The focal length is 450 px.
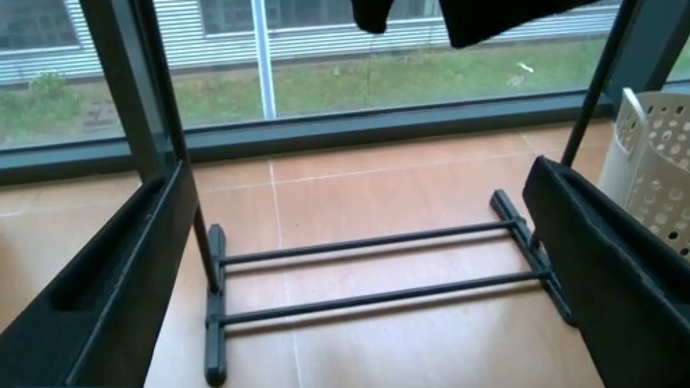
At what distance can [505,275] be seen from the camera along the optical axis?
1.001 meters

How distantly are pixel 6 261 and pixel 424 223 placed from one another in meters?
1.031

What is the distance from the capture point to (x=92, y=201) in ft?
3.987

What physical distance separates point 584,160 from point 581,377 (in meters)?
0.764

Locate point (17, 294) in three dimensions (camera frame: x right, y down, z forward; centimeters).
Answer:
(-73.5, 22.6, 98.4)

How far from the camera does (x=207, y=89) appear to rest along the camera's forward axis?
4.285ft

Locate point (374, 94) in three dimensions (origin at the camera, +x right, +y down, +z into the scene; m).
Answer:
(0.092, -0.309, 1.410)

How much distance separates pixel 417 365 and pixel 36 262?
36.07 inches

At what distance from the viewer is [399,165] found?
1.336 meters

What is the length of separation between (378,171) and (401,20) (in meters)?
0.434

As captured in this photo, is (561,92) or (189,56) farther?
(561,92)

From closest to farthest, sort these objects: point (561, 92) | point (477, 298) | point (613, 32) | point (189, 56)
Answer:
1. point (613, 32)
2. point (477, 298)
3. point (189, 56)
4. point (561, 92)

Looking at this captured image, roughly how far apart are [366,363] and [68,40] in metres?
1.082

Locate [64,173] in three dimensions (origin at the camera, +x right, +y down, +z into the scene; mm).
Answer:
(-787, -57, 1238)

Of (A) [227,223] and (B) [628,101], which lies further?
(A) [227,223]

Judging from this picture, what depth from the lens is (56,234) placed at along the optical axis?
112.7cm

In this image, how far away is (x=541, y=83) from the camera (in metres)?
1.515

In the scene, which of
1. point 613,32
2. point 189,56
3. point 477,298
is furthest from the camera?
point 189,56

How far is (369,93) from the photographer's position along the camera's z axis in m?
1.404

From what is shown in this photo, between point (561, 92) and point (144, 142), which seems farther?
point (561, 92)

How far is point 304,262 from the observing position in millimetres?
1057

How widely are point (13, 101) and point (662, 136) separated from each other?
1.686 metres

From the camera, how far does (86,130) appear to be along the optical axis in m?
1.302
